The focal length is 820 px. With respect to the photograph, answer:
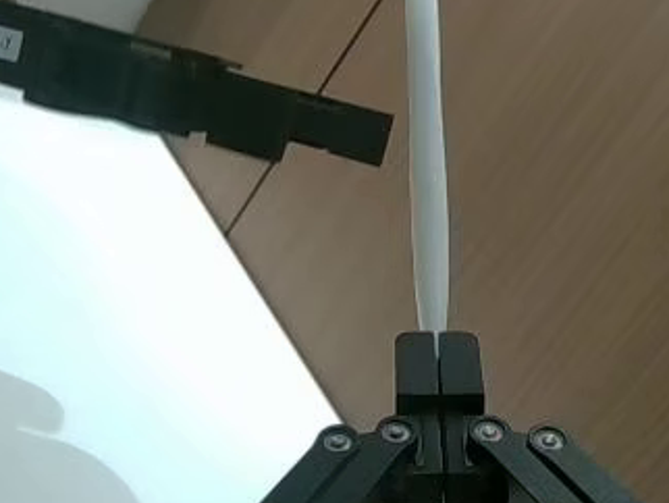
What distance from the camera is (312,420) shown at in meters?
0.619

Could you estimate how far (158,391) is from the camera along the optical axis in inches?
21.44

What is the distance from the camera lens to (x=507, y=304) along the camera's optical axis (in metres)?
0.555

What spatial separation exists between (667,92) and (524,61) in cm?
11.6

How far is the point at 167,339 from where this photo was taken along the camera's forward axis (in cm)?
60.0

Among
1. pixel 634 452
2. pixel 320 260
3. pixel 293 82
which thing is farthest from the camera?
pixel 293 82

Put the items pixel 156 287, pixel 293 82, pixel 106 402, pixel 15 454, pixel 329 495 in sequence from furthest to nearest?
1. pixel 293 82
2. pixel 156 287
3. pixel 106 402
4. pixel 15 454
5. pixel 329 495

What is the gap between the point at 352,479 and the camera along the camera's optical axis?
14.5 centimetres

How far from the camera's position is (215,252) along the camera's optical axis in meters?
0.754

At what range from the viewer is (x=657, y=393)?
0.472m

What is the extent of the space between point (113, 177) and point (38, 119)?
9.2 centimetres

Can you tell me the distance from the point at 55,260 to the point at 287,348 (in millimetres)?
199

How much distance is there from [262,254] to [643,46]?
1.258 ft

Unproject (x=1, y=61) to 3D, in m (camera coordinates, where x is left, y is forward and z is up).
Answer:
(0.101, 0.248, 0.058)

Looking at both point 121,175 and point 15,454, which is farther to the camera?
point 121,175

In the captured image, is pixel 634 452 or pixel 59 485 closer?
pixel 59 485

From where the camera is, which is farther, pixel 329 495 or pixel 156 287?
pixel 156 287

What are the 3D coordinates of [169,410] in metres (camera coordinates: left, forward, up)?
(0.103, 0.534, -0.099)

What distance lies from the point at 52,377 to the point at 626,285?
34.7cm

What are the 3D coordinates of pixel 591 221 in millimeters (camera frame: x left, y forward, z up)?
(-166, 520, 19)

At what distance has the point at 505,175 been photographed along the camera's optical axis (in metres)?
0.573

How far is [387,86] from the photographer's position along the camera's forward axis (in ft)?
2.220

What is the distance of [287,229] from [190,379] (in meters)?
0.199
